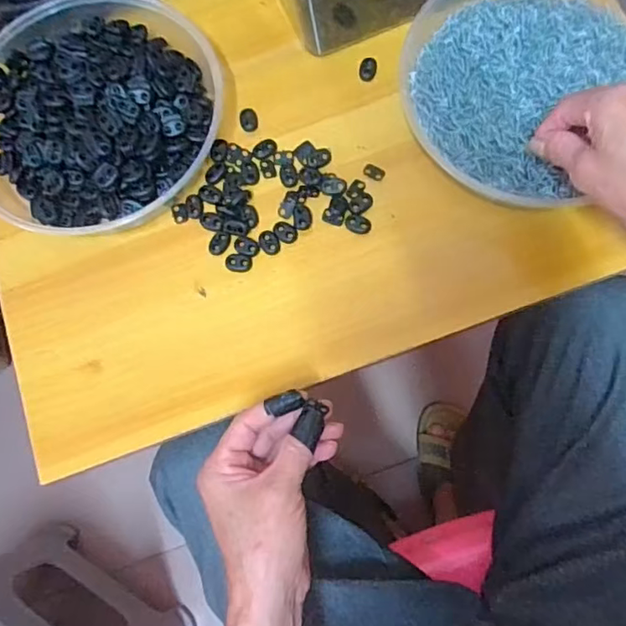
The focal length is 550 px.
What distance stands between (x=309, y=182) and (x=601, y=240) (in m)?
0.24

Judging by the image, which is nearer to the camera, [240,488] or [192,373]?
[240,488]

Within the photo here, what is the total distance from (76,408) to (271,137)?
0.28m

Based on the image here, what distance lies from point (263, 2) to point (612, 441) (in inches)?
20.01

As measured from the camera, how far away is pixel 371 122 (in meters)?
0.49

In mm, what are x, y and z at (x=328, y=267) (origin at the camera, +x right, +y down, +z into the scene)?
(12, -37, 462)

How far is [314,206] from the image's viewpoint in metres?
0.47

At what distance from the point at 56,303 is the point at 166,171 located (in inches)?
5.72

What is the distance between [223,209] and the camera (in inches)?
18.70

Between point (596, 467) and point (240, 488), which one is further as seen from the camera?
point (596, 467)

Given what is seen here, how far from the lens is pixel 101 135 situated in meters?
0.47

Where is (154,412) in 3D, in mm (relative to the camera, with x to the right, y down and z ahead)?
(-128, 81, 443)

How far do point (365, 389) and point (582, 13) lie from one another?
57.8 cm

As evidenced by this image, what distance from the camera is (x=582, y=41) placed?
0.48 metres

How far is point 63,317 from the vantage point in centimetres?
46.0

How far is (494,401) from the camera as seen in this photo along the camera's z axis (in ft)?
1.88

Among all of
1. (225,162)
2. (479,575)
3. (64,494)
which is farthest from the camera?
(64,494)

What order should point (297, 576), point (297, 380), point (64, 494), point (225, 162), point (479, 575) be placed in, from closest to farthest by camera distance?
point (297, 576)
point (297, 380)
point (225, 162)
point (479, 575)
point (64, 494)

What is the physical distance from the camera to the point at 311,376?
0.43 m

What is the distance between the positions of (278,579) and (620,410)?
0.32 m

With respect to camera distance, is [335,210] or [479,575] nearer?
[335,210]

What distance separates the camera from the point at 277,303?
18.01 inches

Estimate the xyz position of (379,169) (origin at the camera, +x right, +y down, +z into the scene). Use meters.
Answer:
(0.057, -0.122, 0.477)
